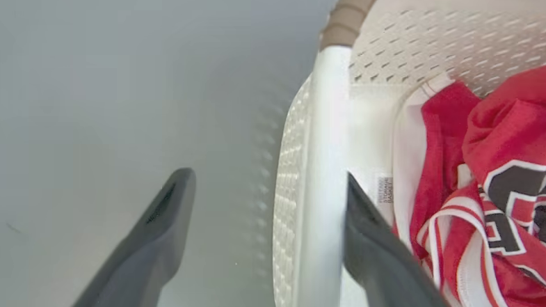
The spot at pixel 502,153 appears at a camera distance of 17.2 centimetres.
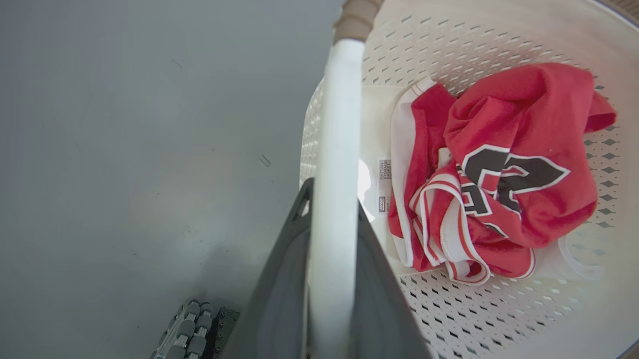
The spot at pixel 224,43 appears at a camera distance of 20.9 centimetres.
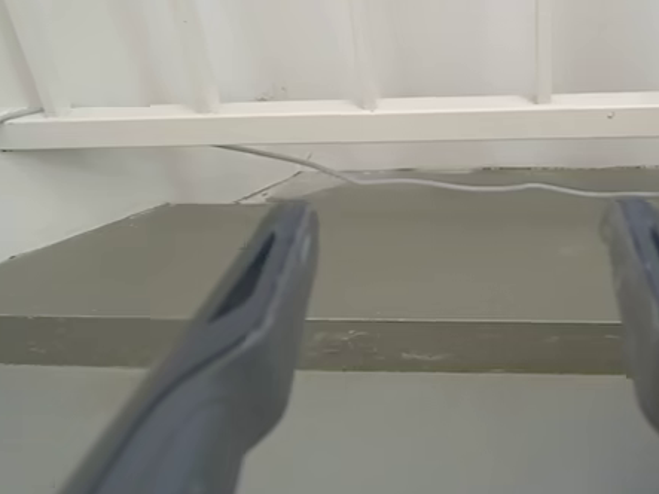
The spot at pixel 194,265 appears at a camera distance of 95.8 centimetres.
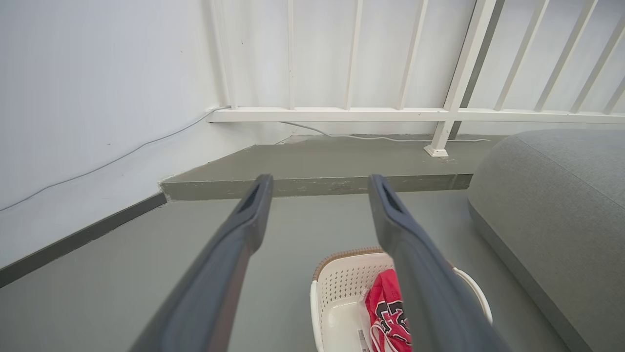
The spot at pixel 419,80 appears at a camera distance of 105.7 centimetres.
